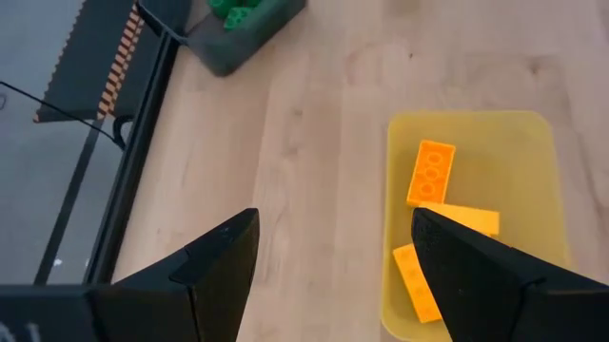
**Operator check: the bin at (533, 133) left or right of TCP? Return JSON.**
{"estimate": "right"}

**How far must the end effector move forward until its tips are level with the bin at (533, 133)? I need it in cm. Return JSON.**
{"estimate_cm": 15.3}

